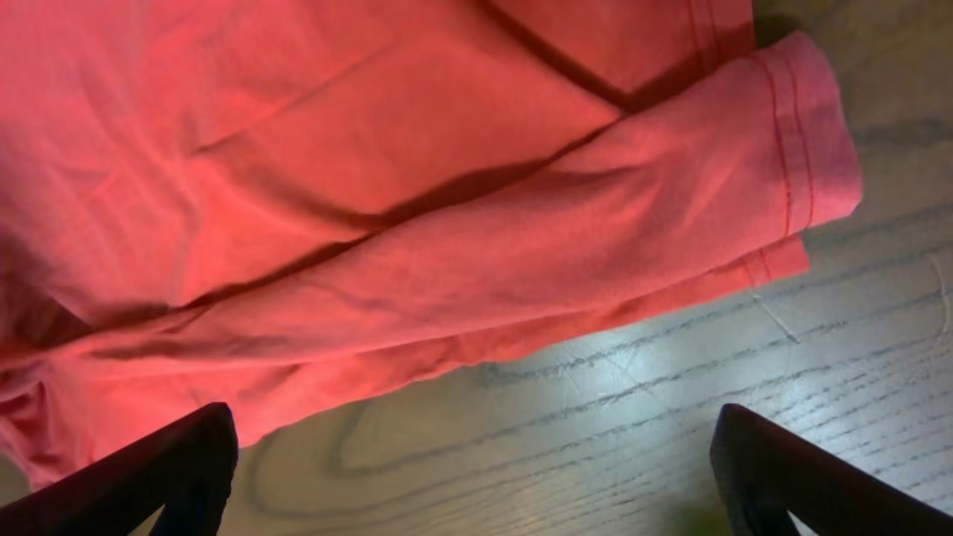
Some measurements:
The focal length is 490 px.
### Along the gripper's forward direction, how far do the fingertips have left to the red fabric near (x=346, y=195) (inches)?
approximately 6.5in

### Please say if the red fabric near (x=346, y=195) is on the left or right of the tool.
left

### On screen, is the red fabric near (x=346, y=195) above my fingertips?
yes

